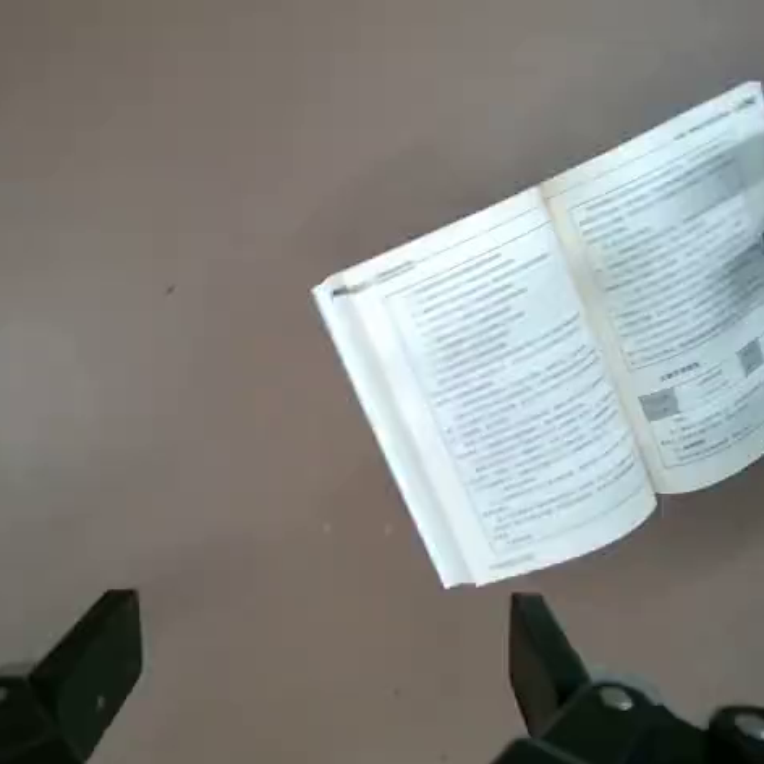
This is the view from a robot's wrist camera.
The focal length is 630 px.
How far forward until the jaws are level with the book?
(A) 25.5 inches
(B) 16.6 inches
(C) 10.8 inches
C
distance gripper fingertips→the printed page at (721, 335)?
(A) 130.6 inches
(B) 30.8 inches
(C) 63.4 inches
(D) 15.0 inches
D
Which way should I jog the tool to line it up with the book, left or right?
(A) right
(B) left
A
